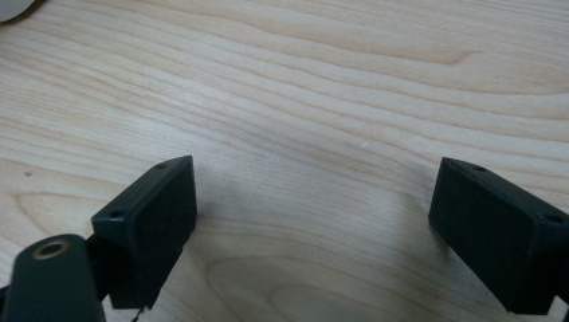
**Question:** What is the distance between the camera and the surface at <153, 208> (cm)?
**Answer:** about 6.6 cm

**Question:** What is the distance between the camera and the surface at <414, 223> (cm)?
**Answer:** about 9.9 cm

**Question:** What is the distance between the camera and the surface at <435, 205> (cm)?
**Answer:** about 9.4 cm

